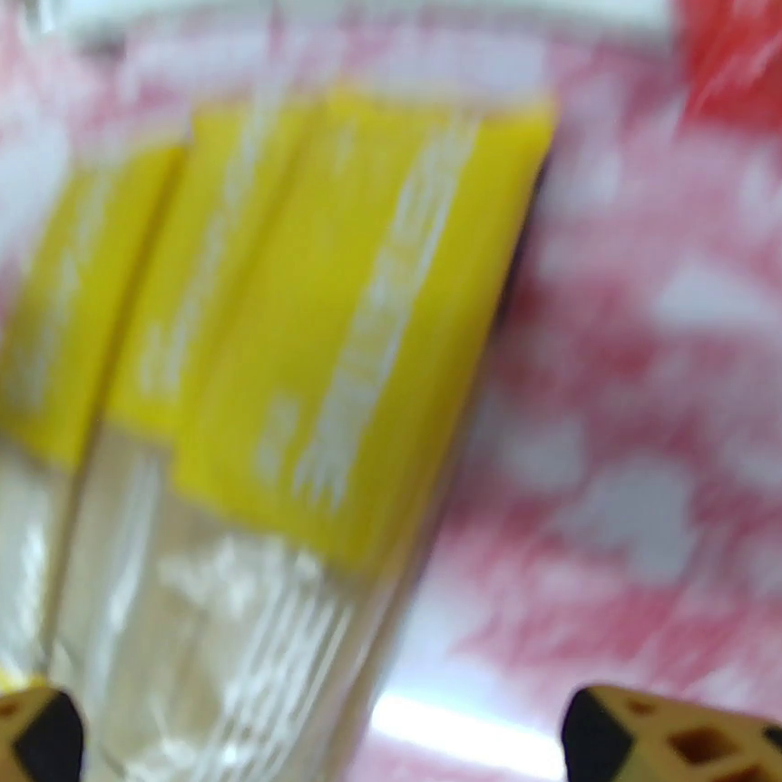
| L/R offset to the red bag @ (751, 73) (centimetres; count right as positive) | 11.1 |
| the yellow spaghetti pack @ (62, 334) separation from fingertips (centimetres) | 20.9 |
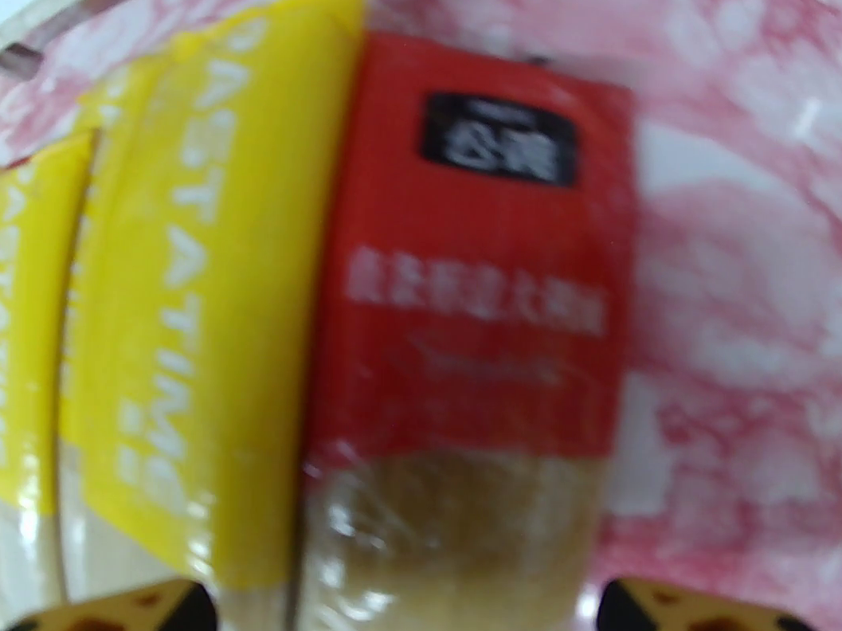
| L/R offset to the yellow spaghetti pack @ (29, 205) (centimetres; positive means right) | -14.8 |
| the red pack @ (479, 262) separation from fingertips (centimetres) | 7.7 |
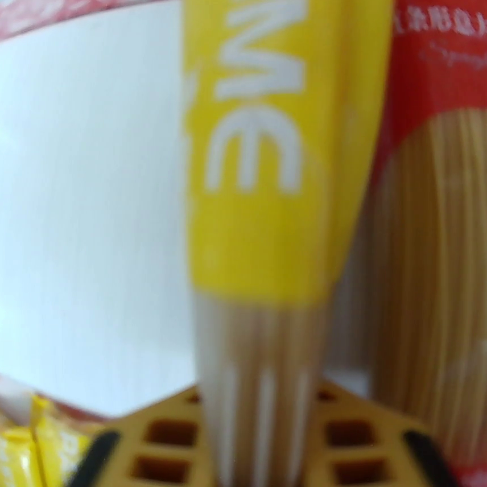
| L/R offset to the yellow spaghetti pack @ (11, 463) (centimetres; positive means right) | -17.7 |
